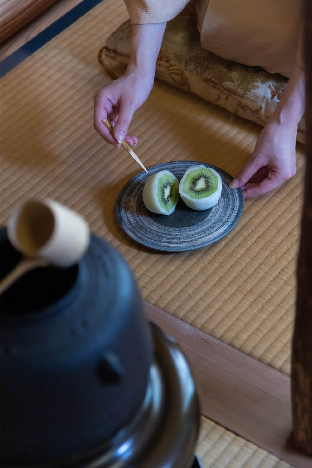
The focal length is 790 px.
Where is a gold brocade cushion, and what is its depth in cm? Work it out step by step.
Pixel: (202, 70)
Edges: (111, 34), (303, 121)
Size in the image = √((303 - 111)² + (121 - 34)²) = 211 px
Real size ≈ 38.4 cm
Depth = focal length × real size / size in the image = 790 × 38.4 / 211 = 143.8 cm
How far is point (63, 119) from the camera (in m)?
1.44
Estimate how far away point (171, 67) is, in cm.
145.3
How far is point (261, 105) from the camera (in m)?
1.37
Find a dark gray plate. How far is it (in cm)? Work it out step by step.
Pixel: (181, 218)
Edges: (117, 214), (241, 213)
Size in the image = √((241 - 117)² + (214 - 213)²) = 124 px
Real size ≈ 19.6 cm
Depth = focal length × real size / size in the image = 790 × 19.6 / 124 = 124.9 cm
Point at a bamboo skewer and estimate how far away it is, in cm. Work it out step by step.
Pixel: (125, 144)
Edges: (103, 118), (146, 172)
Size in the image = √((146 - 103)² + (172 - 118)²) = 69 px
Real size ≈ 11.4 cm
Depth = focal length × real size / size in the image = 790 × 11.4 / 69 = 130.5 cm
